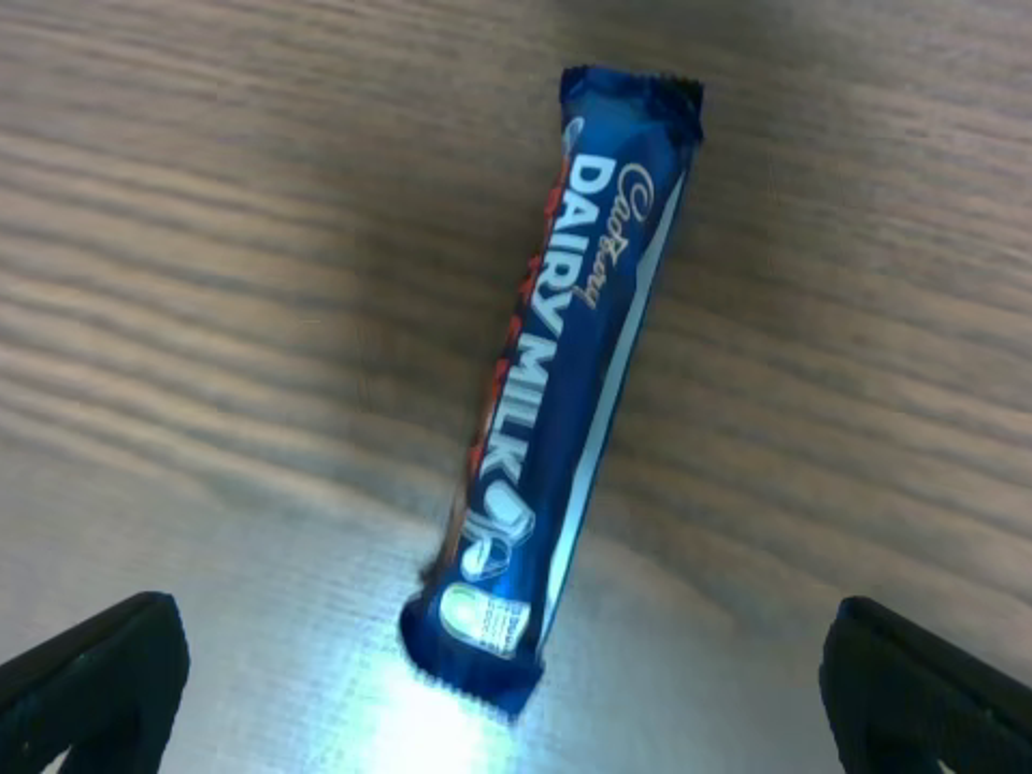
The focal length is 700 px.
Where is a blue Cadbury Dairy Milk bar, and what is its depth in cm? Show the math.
Position in the image: (480, 613)
Edges: (458, 689), (640, 75)
Size in pixels = √((640 − 458)² + (689 − 75)²) = 640 px
Real size ≈ 14.4 cm
Distance from the camera = focal length × real size ÷ size in pixels = 700 × 14.4 ÷ 640 = 15.8 cm
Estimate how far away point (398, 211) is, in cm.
18.1
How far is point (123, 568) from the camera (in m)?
0.183
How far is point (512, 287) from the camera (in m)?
0.179
